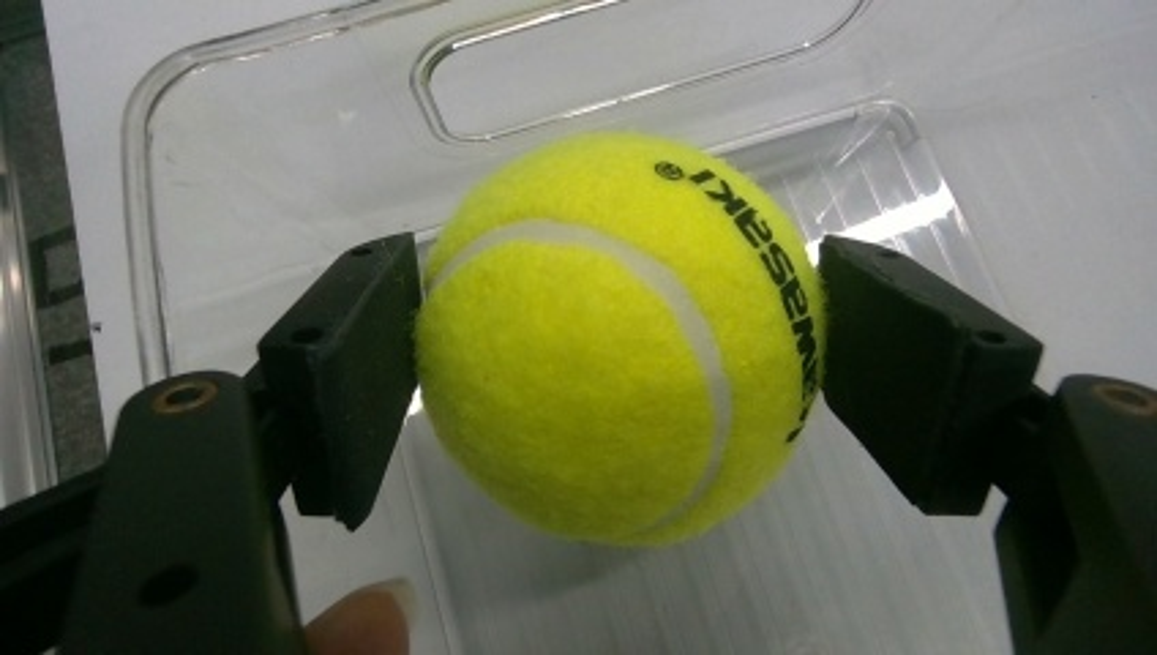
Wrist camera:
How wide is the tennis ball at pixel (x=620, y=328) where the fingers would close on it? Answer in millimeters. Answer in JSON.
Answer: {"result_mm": 67}
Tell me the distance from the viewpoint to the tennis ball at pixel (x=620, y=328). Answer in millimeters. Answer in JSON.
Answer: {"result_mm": 82}
